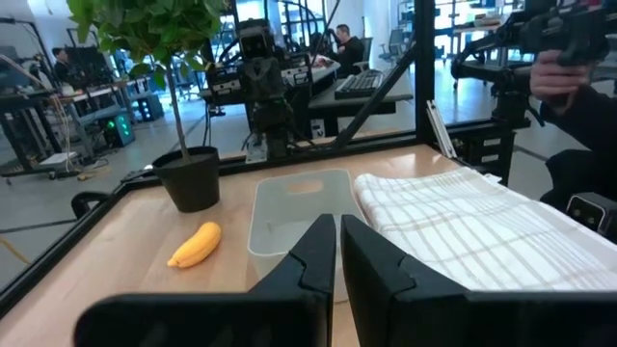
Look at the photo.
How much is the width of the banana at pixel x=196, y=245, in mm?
Roughly 36 millimetres.

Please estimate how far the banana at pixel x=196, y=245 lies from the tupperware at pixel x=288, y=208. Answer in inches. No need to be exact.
It comes to 6 inches.

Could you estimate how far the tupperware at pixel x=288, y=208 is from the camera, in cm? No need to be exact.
Estimated at 49 centimetres.

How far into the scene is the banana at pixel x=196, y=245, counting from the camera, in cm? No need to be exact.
The camera is 43 centimetres from the banana at pixel x=196, y=245.

